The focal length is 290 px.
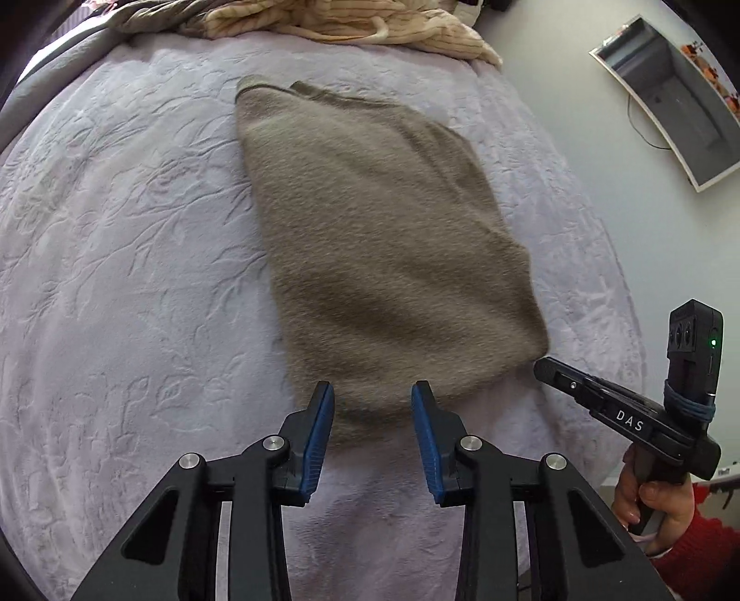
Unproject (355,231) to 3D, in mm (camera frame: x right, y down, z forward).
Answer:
(-10, -53, 177)

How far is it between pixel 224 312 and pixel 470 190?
0.239 metres

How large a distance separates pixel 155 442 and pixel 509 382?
27.9 centimetres

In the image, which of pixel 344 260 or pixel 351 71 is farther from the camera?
pixel 351 71

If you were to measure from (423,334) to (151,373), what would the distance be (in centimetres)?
18.2

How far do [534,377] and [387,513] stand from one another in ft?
0.601

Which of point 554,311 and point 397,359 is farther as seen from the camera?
point 554,311

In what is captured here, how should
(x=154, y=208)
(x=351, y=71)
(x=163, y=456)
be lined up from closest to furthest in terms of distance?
(x=163, y=456) → (x=154, y=208) → (x=351, y=71)

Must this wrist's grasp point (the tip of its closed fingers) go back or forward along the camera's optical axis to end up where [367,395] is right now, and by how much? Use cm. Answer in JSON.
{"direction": "forward", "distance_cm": 3.5}

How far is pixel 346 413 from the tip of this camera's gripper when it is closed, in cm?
4.2

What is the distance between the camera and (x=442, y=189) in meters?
0.227

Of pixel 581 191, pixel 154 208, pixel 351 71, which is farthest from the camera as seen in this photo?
pixel 581 191

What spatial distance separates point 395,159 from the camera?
0.212 metres

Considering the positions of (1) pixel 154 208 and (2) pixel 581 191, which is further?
(2) pixel 581 191

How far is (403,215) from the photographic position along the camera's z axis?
0.199 m

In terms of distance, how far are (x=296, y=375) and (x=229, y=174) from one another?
0.549ft

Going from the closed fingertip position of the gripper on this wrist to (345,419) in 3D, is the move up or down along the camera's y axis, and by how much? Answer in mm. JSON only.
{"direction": "down", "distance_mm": 28}

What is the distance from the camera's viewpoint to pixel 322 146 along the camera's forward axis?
17.8cm

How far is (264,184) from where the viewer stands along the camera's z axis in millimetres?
161

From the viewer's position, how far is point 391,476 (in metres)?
0.176

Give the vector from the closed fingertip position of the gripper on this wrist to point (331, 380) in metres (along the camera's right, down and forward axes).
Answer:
(-0.023, 0.003, 0.031)

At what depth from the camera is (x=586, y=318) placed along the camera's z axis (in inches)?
11.63

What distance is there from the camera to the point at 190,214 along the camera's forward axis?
17.2cm

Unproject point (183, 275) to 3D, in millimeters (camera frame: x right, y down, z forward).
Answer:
(-127, -26, 162)

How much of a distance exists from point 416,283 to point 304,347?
8.5 centimetres

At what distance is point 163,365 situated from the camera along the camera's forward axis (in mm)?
144

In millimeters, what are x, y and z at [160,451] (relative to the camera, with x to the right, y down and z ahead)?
(-132, 86, 127)
